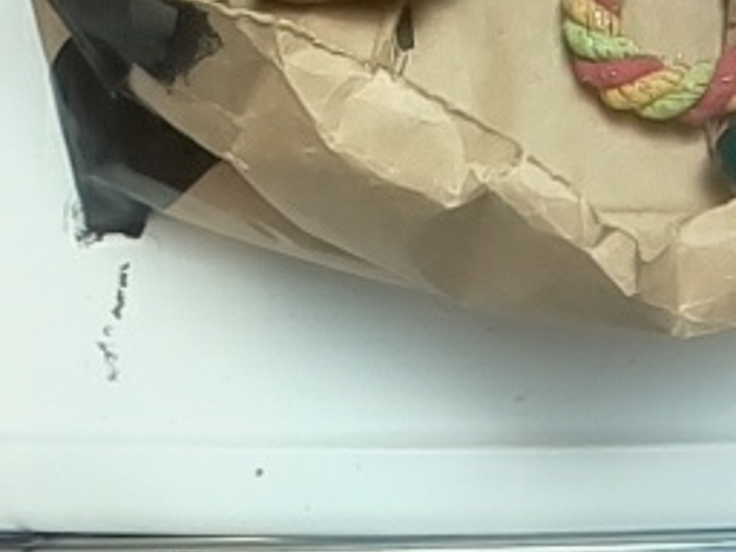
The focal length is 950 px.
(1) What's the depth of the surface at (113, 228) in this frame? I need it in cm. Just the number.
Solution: 29
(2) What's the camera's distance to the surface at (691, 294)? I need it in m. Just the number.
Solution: 0.20
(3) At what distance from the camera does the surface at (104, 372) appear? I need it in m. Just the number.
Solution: 0.29
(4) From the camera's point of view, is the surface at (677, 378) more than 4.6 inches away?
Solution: Yes.
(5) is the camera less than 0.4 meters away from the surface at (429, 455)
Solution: Yes.
